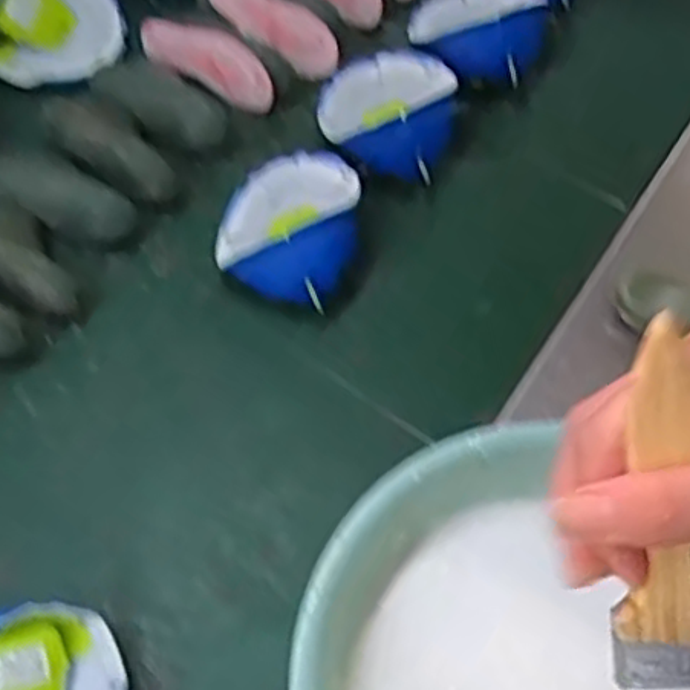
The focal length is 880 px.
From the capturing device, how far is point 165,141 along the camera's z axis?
817 millimetres

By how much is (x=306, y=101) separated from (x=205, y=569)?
1.533ft

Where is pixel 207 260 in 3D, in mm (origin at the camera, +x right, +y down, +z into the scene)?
(-121, -74, 774)

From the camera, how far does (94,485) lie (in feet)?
2.187

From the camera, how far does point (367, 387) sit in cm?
72.1

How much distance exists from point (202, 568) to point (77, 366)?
19.9 cm

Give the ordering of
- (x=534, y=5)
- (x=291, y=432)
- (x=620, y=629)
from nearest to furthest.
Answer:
(x=620, y=629)
(x=291, y=432)
(x=534, y=5)

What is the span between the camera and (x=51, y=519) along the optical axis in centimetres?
65.2

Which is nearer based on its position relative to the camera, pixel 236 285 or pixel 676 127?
pixel 236 285

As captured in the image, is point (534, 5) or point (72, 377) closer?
point (72, 377)

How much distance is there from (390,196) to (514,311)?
6.24 inches

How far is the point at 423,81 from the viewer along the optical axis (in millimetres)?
822

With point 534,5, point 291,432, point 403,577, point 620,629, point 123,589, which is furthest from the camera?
point 534,5

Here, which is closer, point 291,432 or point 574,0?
point 291,432

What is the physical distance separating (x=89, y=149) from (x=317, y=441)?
327mm

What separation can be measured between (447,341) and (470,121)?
0.236 metres

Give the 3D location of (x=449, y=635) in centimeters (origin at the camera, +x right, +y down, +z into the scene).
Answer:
(6.6, 18.4, 55.1)

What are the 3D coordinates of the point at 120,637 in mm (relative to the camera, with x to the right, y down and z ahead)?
(-159, 207, 618)

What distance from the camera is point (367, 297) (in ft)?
2.502

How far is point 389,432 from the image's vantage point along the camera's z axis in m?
0.699

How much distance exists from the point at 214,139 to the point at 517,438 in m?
0.426

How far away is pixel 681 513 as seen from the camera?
0.235 meters

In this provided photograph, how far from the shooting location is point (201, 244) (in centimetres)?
78.2
